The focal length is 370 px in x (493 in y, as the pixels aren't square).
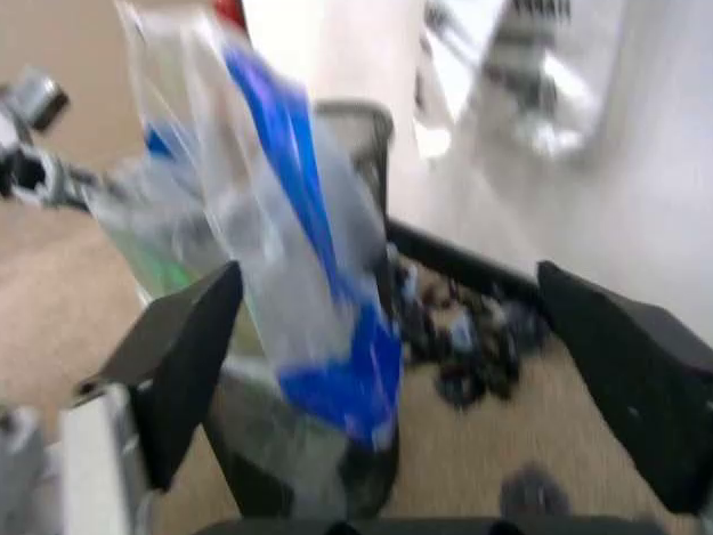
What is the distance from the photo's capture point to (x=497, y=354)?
1.573ft

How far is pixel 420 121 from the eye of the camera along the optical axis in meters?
0.482

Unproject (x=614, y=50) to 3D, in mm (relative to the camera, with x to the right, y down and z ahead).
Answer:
(236, -149, 340)

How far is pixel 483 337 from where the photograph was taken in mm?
501

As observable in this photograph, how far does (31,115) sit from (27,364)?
47.9cm

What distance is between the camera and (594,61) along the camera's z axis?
35.6cm

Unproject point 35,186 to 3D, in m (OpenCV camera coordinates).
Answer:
(-0.309, -0.059, 0.346)

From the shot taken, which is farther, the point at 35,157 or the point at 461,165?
the point at 461,165

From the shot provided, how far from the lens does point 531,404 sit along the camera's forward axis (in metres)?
0.430

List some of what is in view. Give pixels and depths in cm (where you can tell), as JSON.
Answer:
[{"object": "bag", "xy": [274, 211]}, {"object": "bin", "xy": [356, 129], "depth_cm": 35.5}]

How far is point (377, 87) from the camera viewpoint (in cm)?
61.0

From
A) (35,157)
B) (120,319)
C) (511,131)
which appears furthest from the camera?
(120,319)

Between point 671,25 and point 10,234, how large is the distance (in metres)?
1.736

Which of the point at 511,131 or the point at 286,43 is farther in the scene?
the point at 286,43

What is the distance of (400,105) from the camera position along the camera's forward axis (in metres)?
0.583

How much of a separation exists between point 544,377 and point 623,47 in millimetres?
276

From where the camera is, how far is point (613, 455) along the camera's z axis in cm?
37.3

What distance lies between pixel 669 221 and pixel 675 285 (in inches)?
1.95
